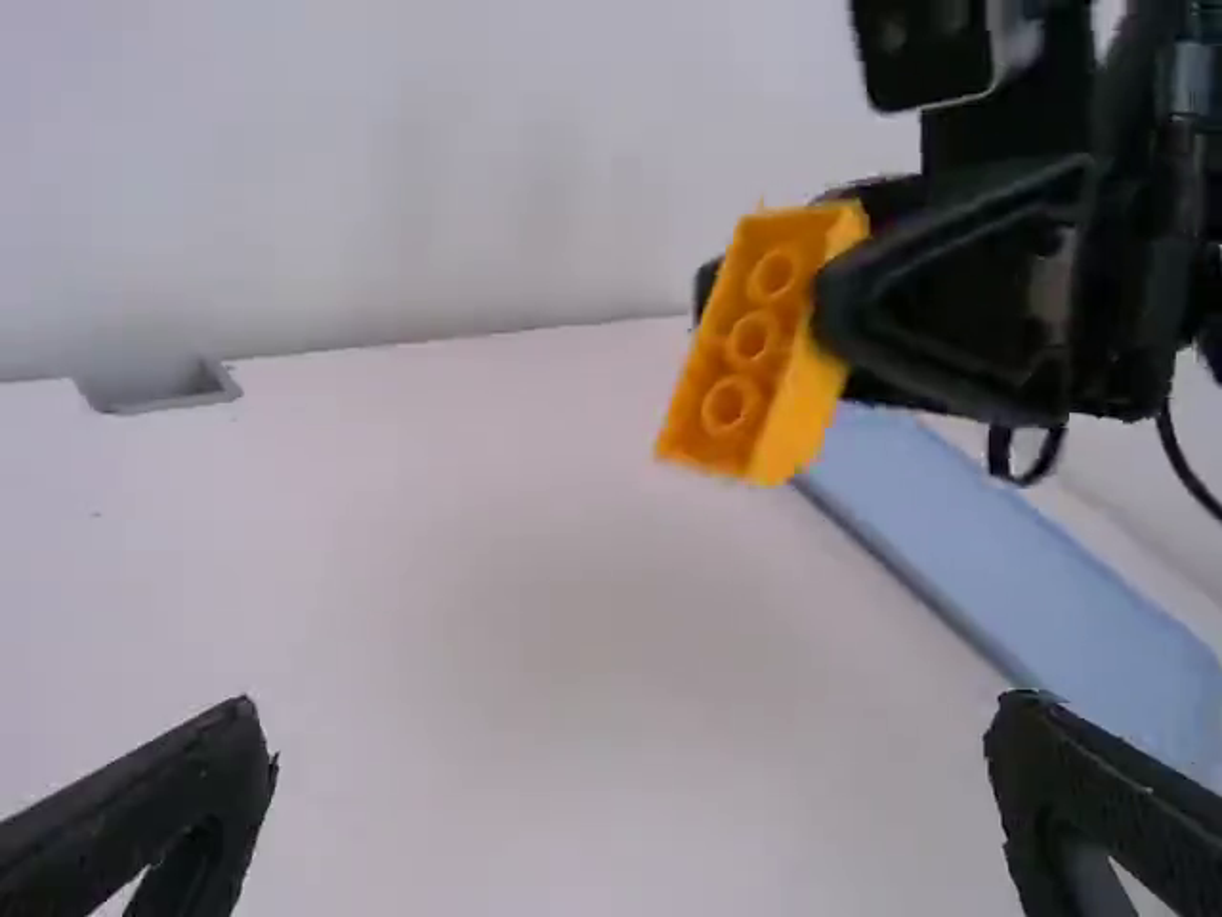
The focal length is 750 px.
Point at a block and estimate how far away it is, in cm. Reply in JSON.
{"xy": [749, 354], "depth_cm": 16.5}
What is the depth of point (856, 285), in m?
0.156
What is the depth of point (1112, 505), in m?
0.842
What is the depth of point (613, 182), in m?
0.553
